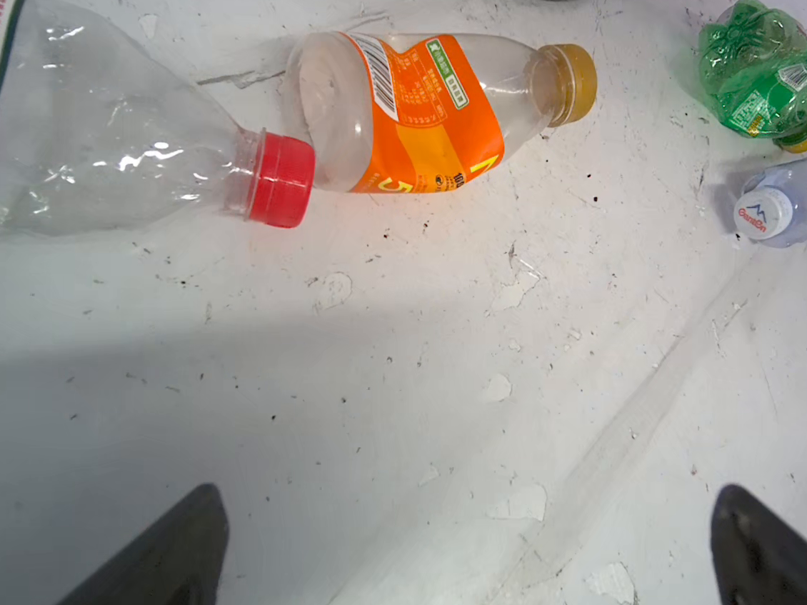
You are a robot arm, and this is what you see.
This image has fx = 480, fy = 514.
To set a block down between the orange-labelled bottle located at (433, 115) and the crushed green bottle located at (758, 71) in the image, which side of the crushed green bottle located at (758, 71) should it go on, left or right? left
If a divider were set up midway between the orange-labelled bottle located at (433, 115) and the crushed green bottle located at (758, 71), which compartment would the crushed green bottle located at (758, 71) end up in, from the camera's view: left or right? right
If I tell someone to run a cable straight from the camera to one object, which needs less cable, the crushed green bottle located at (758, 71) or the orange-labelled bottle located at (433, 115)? the orange-labelled bottle
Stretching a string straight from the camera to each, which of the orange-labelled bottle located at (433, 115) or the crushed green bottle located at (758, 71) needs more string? the crushed green bottle
